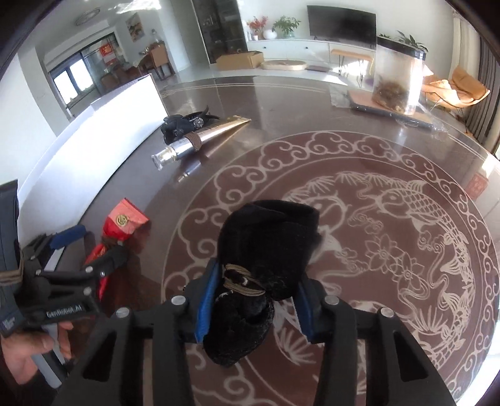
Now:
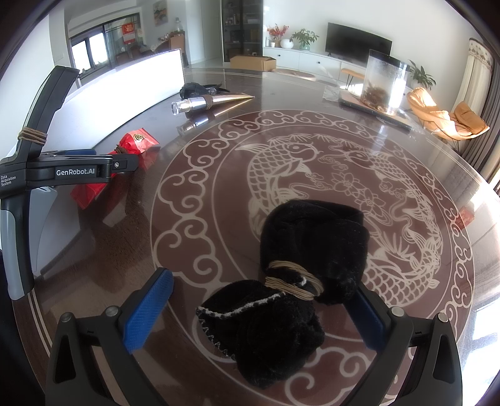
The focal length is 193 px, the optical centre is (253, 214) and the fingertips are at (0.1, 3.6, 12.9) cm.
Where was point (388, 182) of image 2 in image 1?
[426, 231]
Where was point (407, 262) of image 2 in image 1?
[438, 334]
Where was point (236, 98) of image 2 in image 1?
[229, 128]
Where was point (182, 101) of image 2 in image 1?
[164, 150]
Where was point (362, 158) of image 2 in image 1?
[396, 202]
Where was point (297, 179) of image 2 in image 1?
[326, 264]
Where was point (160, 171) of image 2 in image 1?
[158, 267]
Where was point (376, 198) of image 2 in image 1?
[415, 264]
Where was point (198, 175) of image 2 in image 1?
[203, 273]
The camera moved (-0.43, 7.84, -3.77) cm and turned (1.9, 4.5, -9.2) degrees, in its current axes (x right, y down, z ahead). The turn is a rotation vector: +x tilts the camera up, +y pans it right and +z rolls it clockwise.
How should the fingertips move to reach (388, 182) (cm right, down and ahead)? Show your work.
In image 1: (426, 231)
Lens distortion: too large to triangulate
Estimated depth ≈ 17.0 cm
Right of the camera ≈ 14.7 cm
Down from the camera ≈ -3.5 cm
From the fingertips = (right, down, depth) - fingertips = (14.7, -3.5, 17.0) - (0.1, 3.6, 12.9) = (14.6, -7.1, 4.1) cm
Between the fingers? no
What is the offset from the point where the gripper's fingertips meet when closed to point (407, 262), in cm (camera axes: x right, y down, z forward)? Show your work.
In image 1: (438, 334)
Lens distortion: too large to triangulate
Estimated depth ≈ 11.7 cm
Right of the camera ≈ 12.5 cm
Down from the camera ≈ 3.9 cm
From the fingertips = (right, down, depth) - fingertips = (12.5, 3.9, 11.7) - (0.1, 3.6, 12.9) = (12.4, 0.3, -1.2) cm
Between the fingers? no
